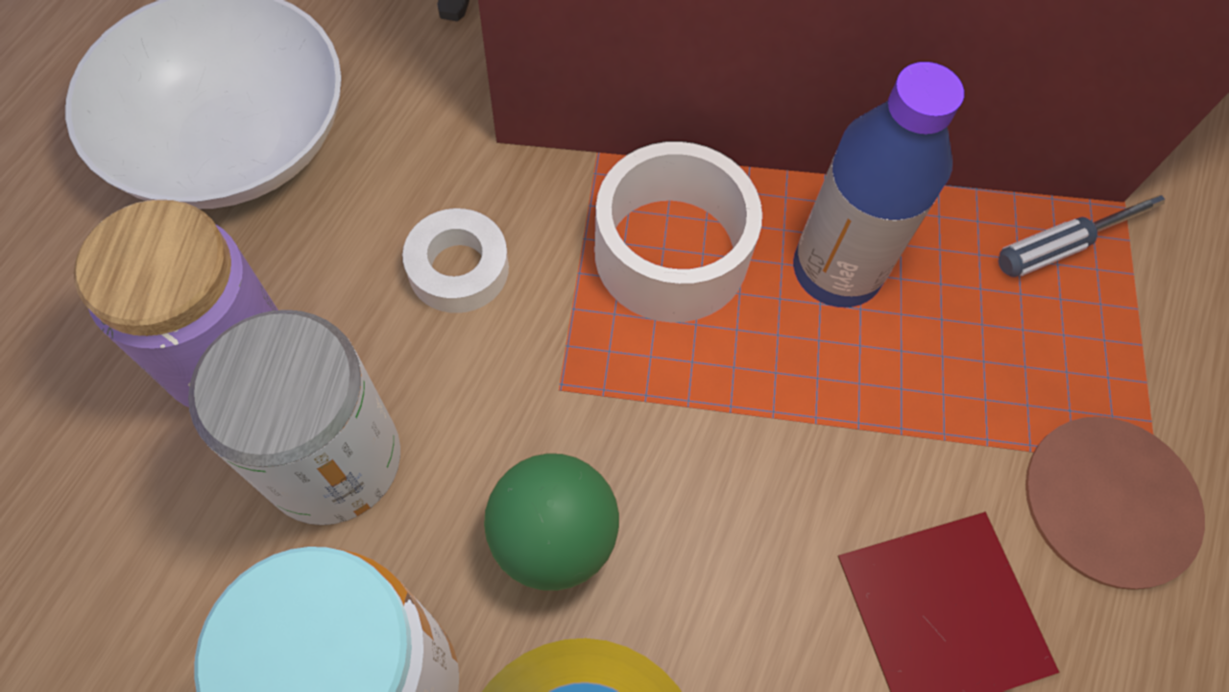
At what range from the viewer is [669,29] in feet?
1.618

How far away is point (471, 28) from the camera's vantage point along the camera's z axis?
636mm

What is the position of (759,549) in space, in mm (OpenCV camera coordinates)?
(76, 107, 496)

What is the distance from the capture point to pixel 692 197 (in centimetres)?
57.6

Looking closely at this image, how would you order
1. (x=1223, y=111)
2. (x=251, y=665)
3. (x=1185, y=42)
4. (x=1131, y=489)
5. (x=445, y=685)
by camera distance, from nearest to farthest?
(x=251, y=665) < (x=445, y=685) < (x=1185, y=42) < (x=1131, y=489) < (x=1223, y=111)

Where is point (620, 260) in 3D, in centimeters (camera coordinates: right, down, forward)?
(0.3, -4.6, 51.0)

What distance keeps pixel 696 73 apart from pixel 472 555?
288 millimetres

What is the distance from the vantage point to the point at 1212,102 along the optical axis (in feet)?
1.662

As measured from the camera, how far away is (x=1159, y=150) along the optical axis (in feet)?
1.792

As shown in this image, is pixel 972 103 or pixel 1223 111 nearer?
pixel 972 103

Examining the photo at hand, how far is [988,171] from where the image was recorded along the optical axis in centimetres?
57.8

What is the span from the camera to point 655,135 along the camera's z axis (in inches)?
22.63

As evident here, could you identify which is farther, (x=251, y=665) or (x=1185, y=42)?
(x=1185, y=42)

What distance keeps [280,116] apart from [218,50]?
6.1 centimetres

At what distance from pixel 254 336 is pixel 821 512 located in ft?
0.985

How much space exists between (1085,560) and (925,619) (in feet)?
0.308

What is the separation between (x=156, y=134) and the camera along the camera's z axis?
1.916 feet
